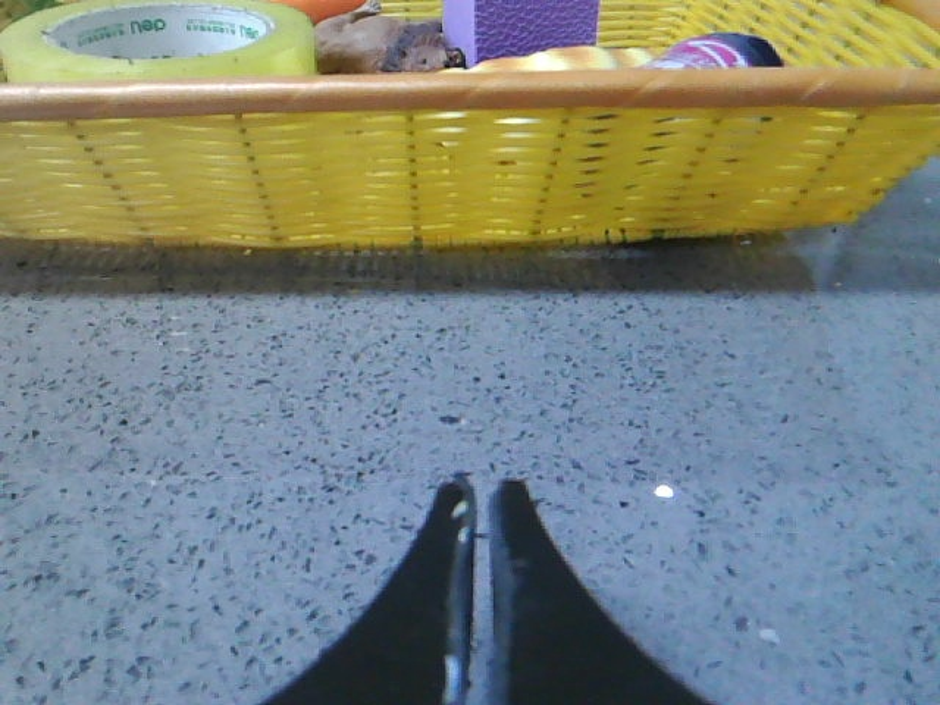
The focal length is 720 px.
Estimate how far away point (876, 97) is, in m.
0.192
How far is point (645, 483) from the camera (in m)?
0.180
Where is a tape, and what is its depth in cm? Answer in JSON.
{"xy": [90, 40], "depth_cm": 29.1}
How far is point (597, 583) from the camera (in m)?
0.158
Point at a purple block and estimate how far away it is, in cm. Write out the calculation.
Position in the image: (485, 28)
Opposite edges: (445, 33), (597, 33)
Size in the image = 597 - 445 = 152 px
True size ≈ 7.4 cm
Depth = focal length * true size / size in the image = 720 * 7.4 / 152 = 35.1 cm
